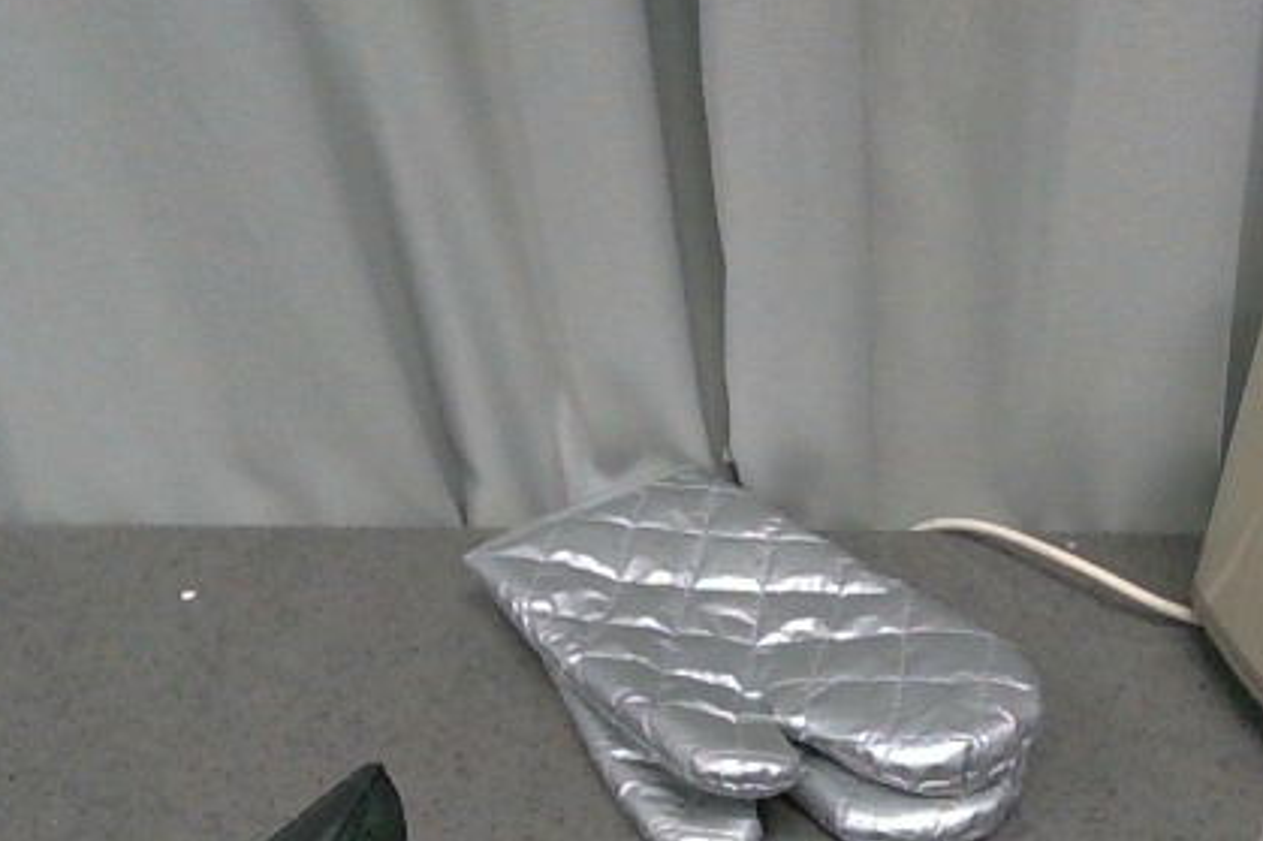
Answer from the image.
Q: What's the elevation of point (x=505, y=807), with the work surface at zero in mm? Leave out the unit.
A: 0
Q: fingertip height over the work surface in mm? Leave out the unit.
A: 275
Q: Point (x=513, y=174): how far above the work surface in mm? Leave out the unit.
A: 195
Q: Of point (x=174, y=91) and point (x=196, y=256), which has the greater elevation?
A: point (x=174, y=91)
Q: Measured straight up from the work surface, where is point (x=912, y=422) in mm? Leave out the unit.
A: 65
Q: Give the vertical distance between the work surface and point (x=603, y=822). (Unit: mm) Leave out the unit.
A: 0
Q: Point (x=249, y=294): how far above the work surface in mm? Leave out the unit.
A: 136
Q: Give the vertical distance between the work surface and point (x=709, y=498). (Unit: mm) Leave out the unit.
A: 38
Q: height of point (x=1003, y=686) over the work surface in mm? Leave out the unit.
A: 49
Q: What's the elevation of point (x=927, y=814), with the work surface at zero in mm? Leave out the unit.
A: 19
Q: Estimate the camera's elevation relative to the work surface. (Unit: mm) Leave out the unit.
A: 345
